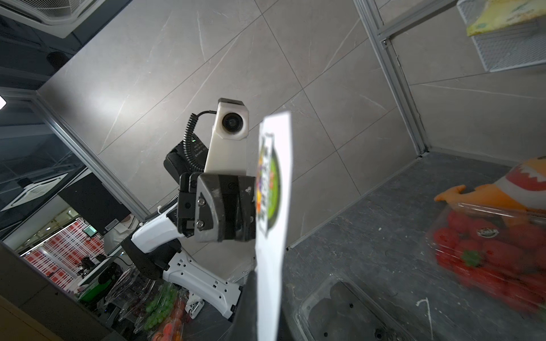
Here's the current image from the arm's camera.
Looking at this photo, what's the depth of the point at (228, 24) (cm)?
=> 60.0 centimeters.
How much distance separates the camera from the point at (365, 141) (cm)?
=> 73.1 centimeters.
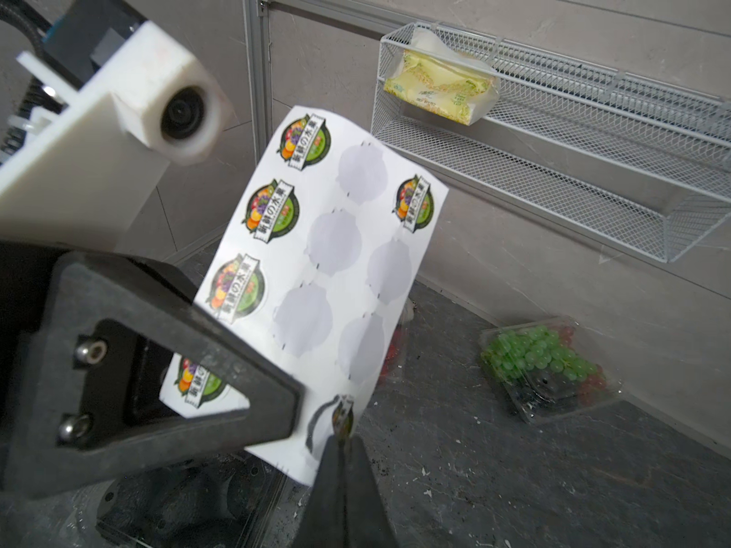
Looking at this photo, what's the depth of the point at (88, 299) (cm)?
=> 8.3 centimeters.
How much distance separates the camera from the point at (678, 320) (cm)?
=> 52.3 centimeters.
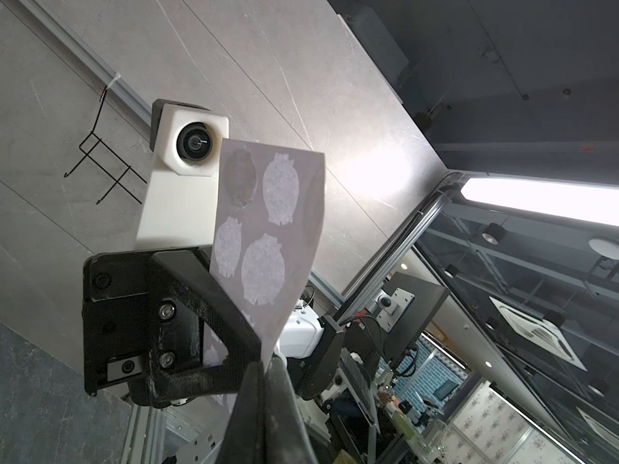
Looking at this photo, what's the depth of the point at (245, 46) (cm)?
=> 64.0 centimeters.
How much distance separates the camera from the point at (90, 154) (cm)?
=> 57.1 centimeters.
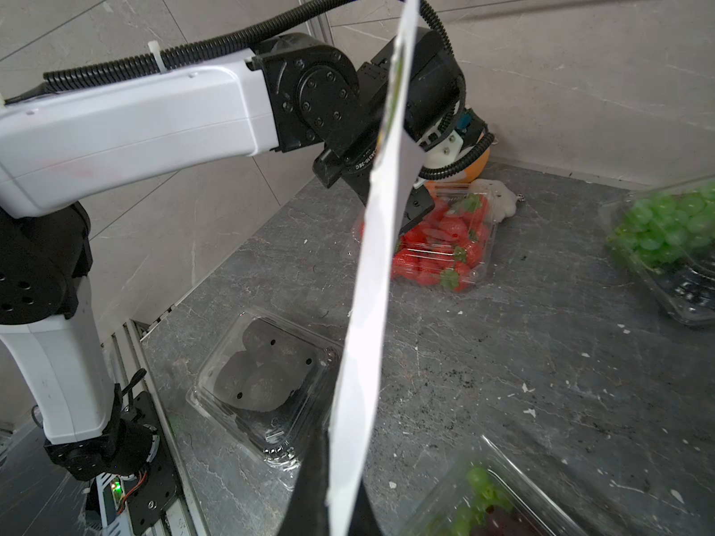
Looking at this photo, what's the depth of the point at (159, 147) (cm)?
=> 18.6 centimeters.
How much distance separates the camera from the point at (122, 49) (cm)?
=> 47.4 centimeters.
